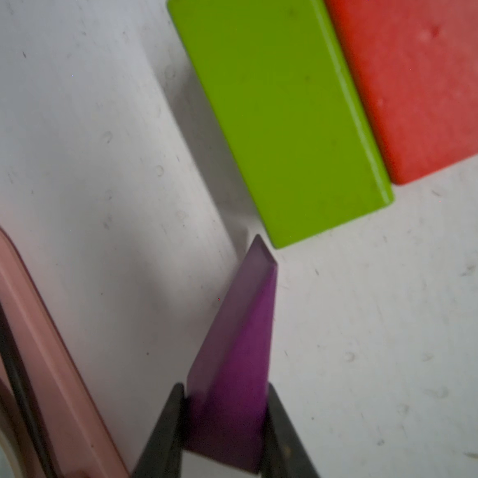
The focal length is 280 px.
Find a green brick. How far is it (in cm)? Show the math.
Location: (260, 43)
Endpoints: (220, 123), (348, 72)
Size in pixels = √((348 - 220)² + (123 - 72)²) = 138 px
Actual size ≈ 2.9 cm
Depth = focal length · actual size / size in pixels = 280 · 2.9 / 138 = 5.9 cm
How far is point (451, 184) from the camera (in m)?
0.081
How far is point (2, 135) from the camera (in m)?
0.122
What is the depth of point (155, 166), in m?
0.106
